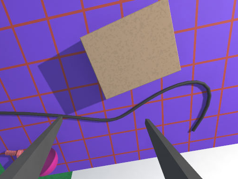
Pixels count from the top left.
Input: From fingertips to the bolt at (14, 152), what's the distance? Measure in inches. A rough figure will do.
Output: 9 inches
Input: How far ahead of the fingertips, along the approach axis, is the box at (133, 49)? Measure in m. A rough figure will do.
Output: 0.05 metres
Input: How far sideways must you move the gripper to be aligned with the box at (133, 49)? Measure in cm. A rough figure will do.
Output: Right: 4 centimetres
